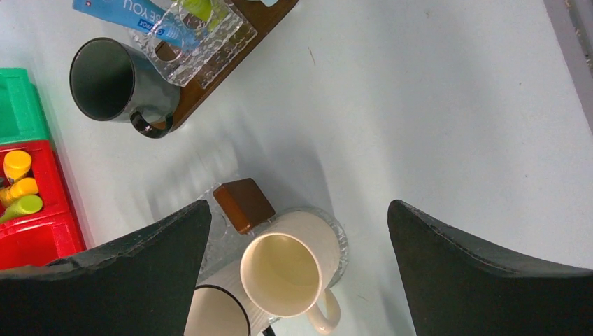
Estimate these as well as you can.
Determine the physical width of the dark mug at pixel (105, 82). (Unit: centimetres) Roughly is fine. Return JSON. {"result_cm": 8}
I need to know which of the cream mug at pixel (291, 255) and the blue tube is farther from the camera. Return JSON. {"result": "cream mug"}
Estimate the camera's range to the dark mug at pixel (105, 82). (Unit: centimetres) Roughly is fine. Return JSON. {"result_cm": 37}
